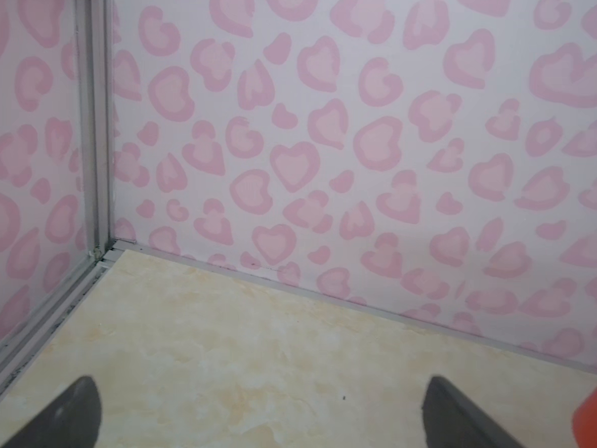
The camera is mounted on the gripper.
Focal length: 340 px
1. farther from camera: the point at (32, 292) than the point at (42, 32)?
yes
